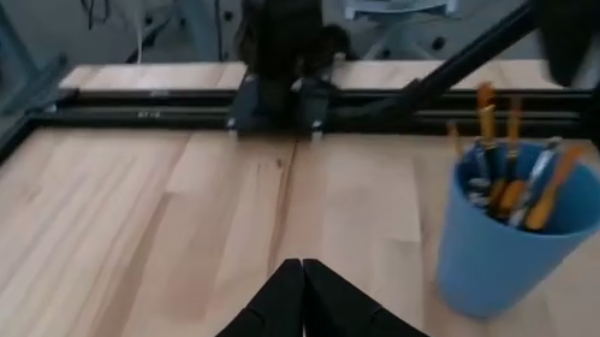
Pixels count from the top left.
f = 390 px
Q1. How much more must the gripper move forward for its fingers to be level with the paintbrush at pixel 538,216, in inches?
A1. Only counting the approach direction, the paintbrush at pixel 538,216 is forward of the fingertip plane by 3.7 inches.

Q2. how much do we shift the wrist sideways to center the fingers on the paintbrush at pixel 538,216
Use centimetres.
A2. I need to move sideways to line up with the paintbrush at pixel 538,216, and the move is 13.1 centimetres right.

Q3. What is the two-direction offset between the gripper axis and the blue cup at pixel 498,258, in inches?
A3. The alignment correction needed for the blue cup at pixel 498,258 in the gripper's frame is 5.2 inches right and 2.1 inches down.

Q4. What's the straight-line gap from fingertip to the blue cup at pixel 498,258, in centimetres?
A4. The gap between the jaw tips and the blue cup at pixel 498,258 is about 18.3 centimetres.

